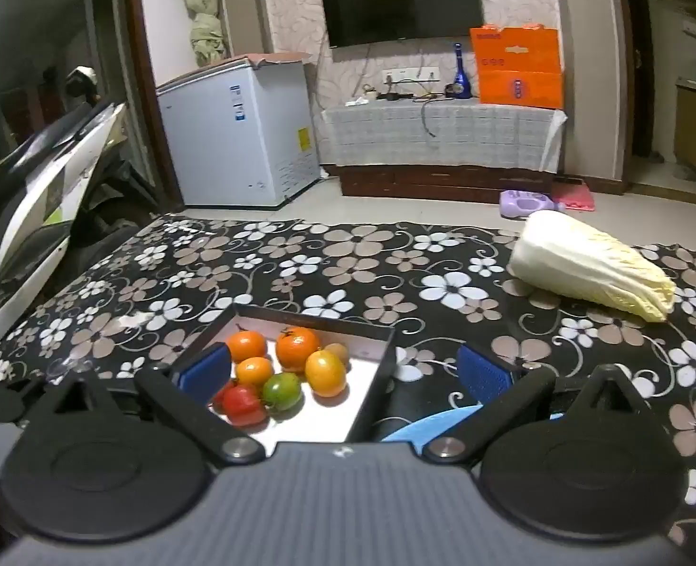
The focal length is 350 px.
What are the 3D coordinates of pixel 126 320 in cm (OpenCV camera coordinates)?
(-30.8, 5.7, 42.1)

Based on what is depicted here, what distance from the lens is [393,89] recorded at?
1.878m

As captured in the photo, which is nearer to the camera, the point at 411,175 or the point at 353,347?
the point at 353,347

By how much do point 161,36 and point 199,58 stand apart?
0.370 meters

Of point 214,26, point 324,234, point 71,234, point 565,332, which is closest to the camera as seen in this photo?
point 565,332

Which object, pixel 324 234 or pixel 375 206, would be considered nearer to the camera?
pixel 324 234

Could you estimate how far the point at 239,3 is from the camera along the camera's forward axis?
1.797 metres

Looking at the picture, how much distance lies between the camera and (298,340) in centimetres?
29.9

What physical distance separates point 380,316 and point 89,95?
140.0 centimetres

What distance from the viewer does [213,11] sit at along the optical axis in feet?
5.963

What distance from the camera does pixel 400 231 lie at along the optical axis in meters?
0.527

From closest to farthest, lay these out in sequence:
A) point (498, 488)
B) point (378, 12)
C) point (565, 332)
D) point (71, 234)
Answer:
point (498, 488), point (565, 332), point (71, 234), point (378, 12)

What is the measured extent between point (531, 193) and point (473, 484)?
1.749m

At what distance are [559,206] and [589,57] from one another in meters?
0.903

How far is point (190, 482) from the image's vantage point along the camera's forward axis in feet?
0.150

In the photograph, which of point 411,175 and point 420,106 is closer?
point 420,106

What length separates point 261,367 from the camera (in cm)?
28.7

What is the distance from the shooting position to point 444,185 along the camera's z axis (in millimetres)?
1705

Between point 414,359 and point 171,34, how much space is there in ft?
8.476

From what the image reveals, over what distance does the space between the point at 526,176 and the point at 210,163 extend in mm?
1775

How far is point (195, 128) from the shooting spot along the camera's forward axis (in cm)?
183.5

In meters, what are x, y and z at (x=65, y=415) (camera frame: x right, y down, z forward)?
(-0.059, 0.029, 0.052)

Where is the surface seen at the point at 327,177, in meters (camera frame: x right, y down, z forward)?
(-0.138, -0.717, 2.343)
